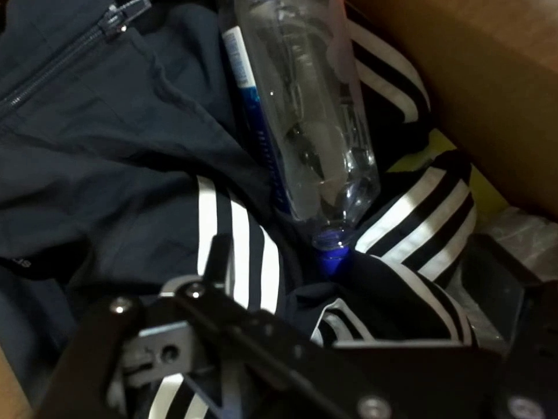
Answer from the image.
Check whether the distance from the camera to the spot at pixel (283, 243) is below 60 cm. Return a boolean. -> True
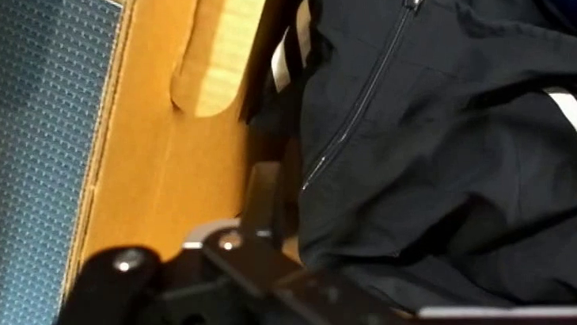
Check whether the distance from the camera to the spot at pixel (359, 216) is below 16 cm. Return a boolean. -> False
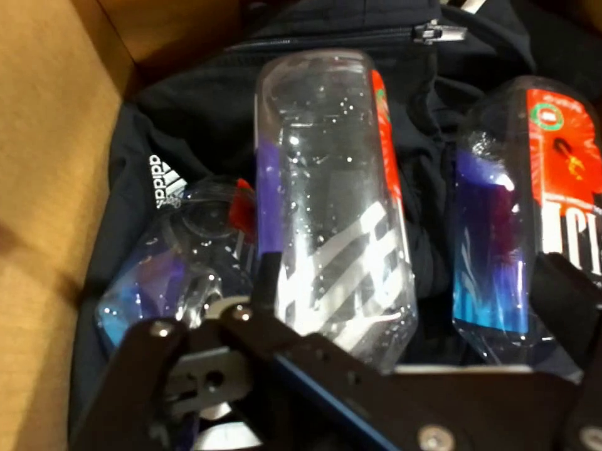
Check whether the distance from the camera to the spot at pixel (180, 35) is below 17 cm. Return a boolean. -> False
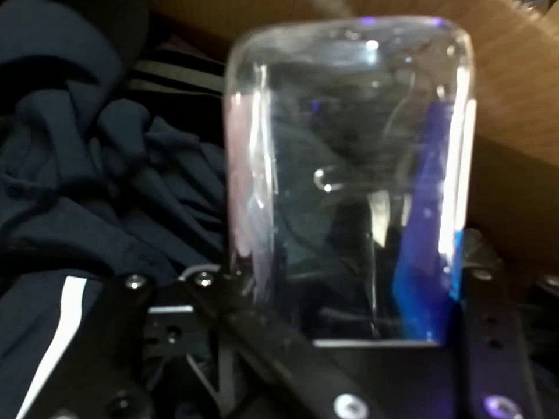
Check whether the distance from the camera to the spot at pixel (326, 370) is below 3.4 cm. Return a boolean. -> False
